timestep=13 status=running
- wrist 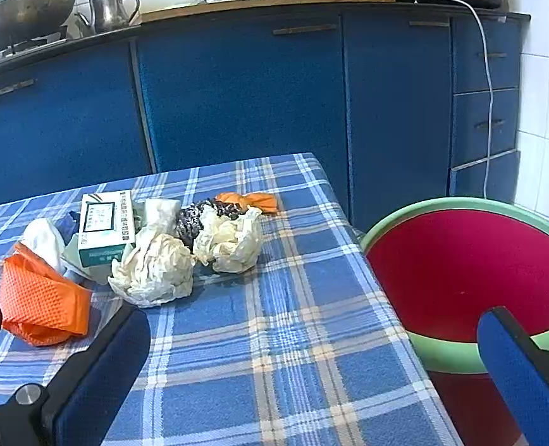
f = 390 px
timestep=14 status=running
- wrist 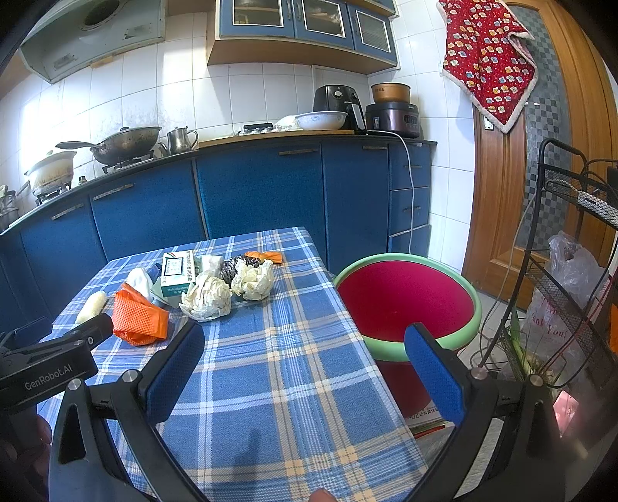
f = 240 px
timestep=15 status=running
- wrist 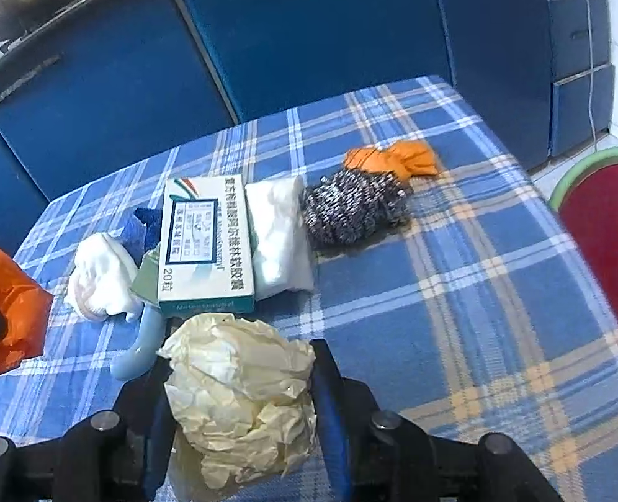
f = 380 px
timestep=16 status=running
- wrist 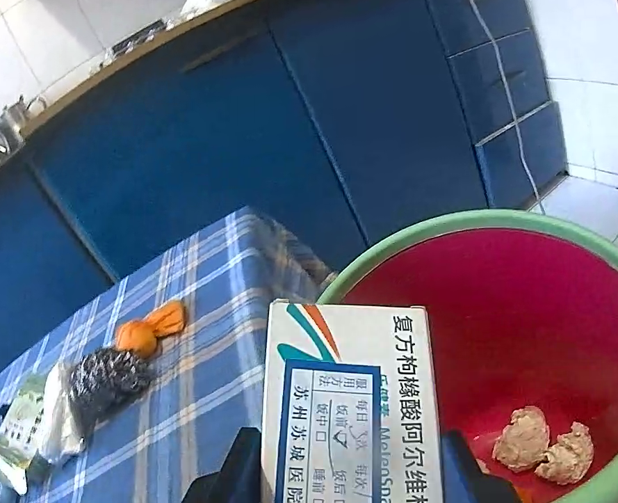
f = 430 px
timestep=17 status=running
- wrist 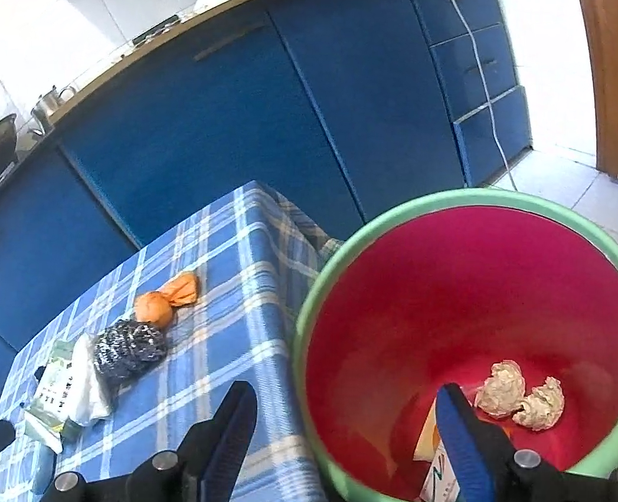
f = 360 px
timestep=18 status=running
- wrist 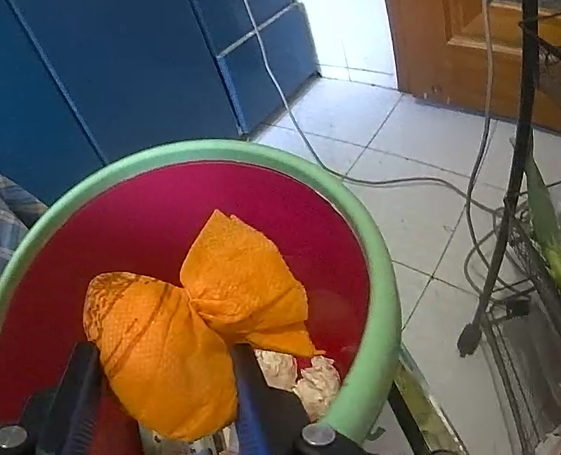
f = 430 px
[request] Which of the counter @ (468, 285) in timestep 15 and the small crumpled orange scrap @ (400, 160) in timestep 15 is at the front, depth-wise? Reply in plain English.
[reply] Comparing the counter @ (468, 285) in timestep 15 and the small crumpled orange scrap @ (400, 160) in timestep 15, the smaller distance from the camera belongs to the counter.
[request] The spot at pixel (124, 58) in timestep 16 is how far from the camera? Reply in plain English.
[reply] The distance from the camera to the spot at pixel (124, 58) in timestep 16 comes out to 59 cm.
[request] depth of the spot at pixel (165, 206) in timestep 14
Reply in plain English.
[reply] The depth of the spot at pixel (165, 206) in timestep 14 is 65 cm.
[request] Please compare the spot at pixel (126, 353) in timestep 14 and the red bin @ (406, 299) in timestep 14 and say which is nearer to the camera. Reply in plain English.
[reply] Between the spot at pixel (126, 353) in timestep 14 and the red bin @ (406, 299) in timestep 14, the one more in the foreground is the spot at pixel (126, 353) in timestep 14.
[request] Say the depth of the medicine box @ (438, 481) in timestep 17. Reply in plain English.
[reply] From the lens, the medicine box @ (438, 481) in timestep 17 is about 29 cm away.
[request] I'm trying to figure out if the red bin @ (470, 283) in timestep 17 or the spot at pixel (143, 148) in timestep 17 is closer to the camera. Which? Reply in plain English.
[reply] When the red bin @ (470, 283) in timestep 17 and the spot at pixel (143, 148) in timestep 17 are compared by distance to the camera, the closer is the red bin @ (470, 283) in timestep 17.
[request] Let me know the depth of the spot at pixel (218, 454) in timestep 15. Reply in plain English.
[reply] In camera coordinates, the spot at pixel (218, 454) in timestep 15 has a depth of 9 cm.
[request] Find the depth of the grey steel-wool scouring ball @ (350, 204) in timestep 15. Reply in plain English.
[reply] The z-distance from the camera to the grey steel-wool scouring ball @ (350, 204) in timestep 15 is 21 cm.
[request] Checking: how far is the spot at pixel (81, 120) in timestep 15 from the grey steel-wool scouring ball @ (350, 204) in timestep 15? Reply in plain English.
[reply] The grey steel-wool scouring ball @ (350, 204) in timestep 15 lies at a distance from the spot at pixel (81, 120) in timestep 15 of about 54 cm.
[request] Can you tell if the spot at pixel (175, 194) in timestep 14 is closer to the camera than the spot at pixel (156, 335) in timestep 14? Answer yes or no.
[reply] No
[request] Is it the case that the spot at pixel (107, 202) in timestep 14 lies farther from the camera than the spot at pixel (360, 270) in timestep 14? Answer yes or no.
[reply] Yes
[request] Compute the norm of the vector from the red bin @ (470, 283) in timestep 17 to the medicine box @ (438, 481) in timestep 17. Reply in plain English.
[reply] The real-world distance between the red bin @ (470, 283) in timestep 17 and the medicine box @ (438, 481) in timestep 17 is approximately 20 cm.
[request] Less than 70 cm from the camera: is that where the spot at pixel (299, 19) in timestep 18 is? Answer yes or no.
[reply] No
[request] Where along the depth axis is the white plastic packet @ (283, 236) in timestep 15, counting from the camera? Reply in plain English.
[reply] From where the picture was taken, the white plastic packet @ (283, 236) in timestep 15 is about 21 cm away.
